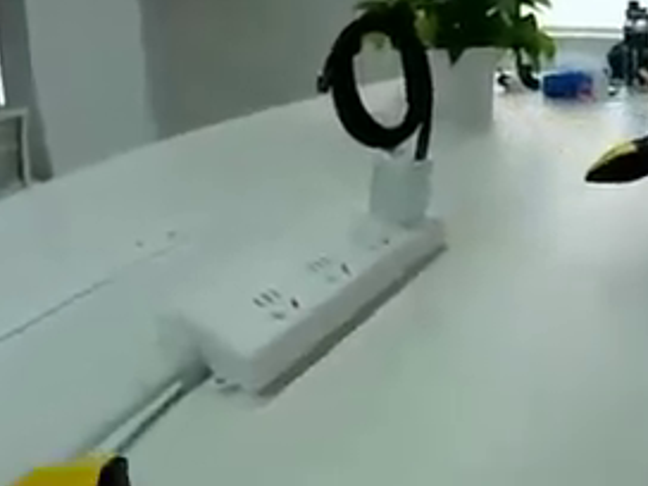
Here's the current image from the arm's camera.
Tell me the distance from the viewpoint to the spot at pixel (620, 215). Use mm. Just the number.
375
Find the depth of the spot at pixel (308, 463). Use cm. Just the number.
19.7
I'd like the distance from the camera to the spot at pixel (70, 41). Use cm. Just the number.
247.5
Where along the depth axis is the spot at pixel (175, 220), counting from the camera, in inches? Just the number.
20.7
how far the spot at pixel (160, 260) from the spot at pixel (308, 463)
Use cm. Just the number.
27.5
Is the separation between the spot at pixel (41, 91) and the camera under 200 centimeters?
No
